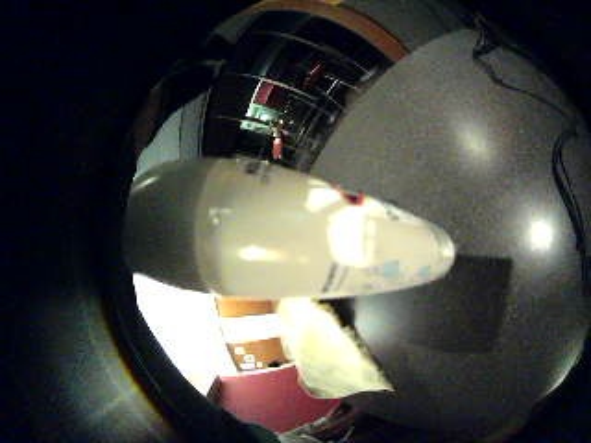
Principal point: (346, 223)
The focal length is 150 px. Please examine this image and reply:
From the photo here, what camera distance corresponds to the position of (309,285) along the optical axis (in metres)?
0.060

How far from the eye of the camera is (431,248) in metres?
0.101

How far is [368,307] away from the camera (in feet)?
0.702

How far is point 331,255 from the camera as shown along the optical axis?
61mm

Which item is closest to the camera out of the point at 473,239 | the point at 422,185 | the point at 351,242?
the point at 351,242

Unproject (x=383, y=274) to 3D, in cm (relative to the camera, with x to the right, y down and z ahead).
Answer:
(2.0, 2.7, 7.7)

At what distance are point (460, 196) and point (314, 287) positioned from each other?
0.545ft

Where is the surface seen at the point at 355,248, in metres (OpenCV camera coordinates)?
(0.004, 0.011, 0.067)

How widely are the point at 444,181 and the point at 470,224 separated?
58 mm

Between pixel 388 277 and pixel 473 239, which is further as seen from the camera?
pixel 473 239

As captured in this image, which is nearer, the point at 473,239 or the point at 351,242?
the point at 351,242

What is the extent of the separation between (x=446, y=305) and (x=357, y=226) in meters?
0.147

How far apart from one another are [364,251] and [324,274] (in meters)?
0.021

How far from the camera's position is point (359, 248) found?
0.221 feet

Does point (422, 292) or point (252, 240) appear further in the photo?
point (422, 292)

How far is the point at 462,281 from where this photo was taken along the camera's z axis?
0.118 m

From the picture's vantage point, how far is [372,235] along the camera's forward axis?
0.072m

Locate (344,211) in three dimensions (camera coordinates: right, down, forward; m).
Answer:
(-0.001, -0.005, 0.067)

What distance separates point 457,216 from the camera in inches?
5.31

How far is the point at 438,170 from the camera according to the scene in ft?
0.511

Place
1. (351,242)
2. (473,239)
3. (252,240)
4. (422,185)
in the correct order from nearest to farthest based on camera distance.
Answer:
(252,240) → (351,242) → (473,239) → (422,185)

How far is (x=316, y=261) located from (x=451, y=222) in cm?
15.1
